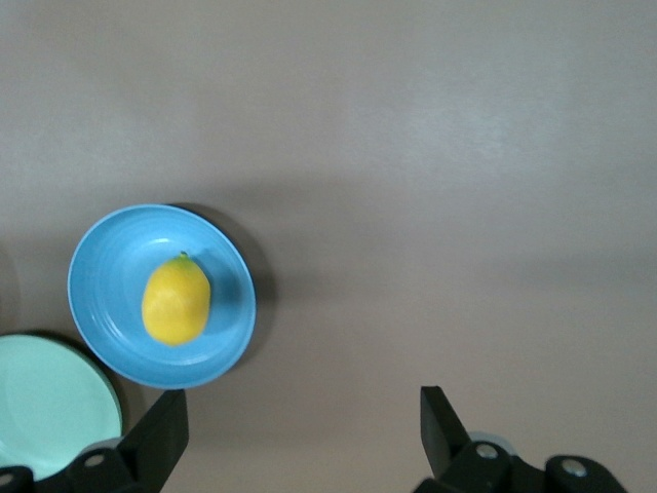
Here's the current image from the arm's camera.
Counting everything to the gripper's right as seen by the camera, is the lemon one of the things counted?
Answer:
No
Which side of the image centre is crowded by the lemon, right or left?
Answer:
Left
